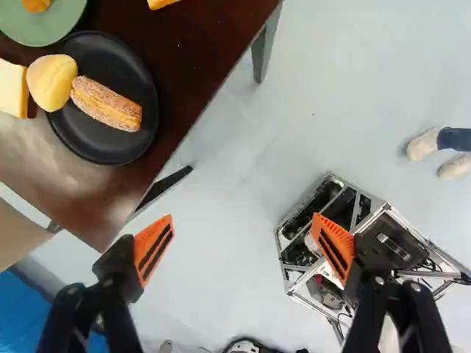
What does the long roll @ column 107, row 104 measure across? 6 cm
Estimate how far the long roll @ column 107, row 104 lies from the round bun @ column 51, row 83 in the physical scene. 12 cm
